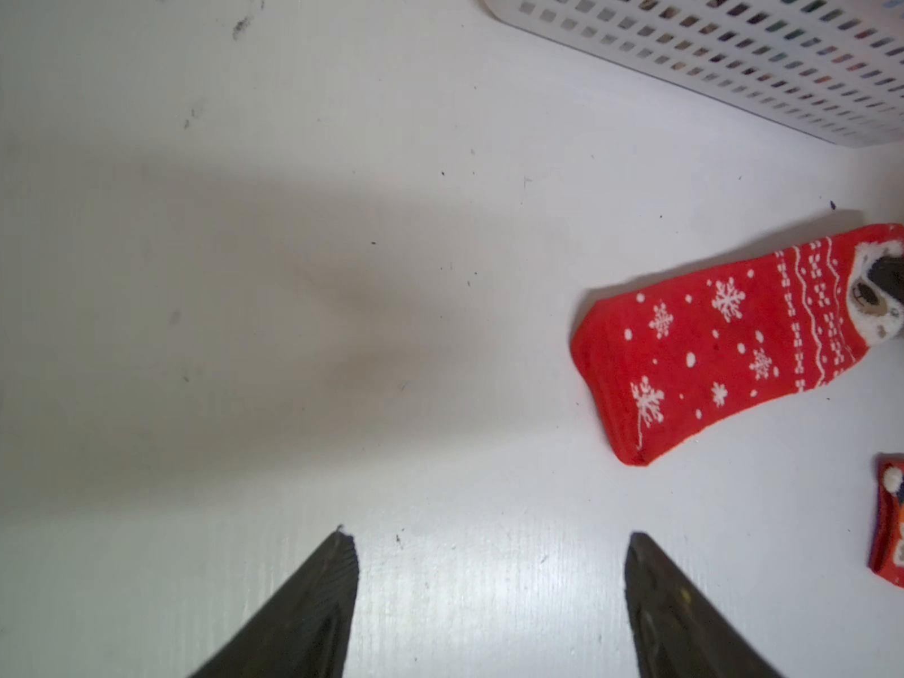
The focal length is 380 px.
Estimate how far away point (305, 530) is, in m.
0.143
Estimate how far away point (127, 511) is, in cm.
12.6
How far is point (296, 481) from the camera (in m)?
0.143
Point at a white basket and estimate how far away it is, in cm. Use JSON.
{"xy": [859, 72], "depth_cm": 17.5}
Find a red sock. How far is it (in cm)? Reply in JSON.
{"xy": [735, 335], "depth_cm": 20.6}
